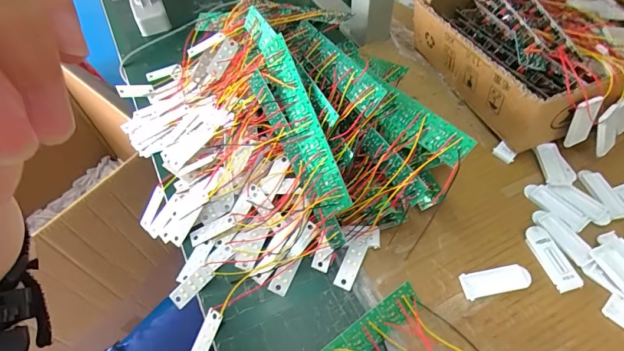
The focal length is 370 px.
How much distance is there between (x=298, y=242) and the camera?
1.106 feet

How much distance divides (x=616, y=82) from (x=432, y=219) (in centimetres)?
20.4

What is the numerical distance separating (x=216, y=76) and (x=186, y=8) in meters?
0.286

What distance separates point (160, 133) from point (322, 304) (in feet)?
0.877

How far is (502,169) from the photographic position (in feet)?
1.257

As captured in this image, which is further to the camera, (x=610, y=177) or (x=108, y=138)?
(x=108, y=138)

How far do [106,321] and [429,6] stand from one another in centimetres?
86.3

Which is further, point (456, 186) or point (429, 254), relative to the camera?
point (456, 186)

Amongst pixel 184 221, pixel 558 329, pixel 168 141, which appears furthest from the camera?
pixel 168 141

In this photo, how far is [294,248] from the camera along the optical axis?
33.7 centimetres

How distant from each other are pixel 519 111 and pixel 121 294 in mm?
836

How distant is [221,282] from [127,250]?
0.549m

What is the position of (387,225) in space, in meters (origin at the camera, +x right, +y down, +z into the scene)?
(0.069, 0.046, 0.340)

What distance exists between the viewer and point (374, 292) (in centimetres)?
32.2

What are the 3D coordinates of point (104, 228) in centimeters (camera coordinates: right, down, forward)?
(-40.5, 10.4, 72.6)

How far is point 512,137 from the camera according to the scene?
37.9 cm

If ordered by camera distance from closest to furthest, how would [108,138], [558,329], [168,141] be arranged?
[558,329]
[168,141]
[108,138]

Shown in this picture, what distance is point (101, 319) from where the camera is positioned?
80.3 centimetres

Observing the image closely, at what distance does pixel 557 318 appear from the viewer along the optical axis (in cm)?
30.0

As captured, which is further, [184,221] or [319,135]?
[184,221]

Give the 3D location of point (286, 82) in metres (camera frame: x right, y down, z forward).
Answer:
(-0.023, -0.083, 0.335)

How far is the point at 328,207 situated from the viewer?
305 mm

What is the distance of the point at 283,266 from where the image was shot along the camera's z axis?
33.5cm
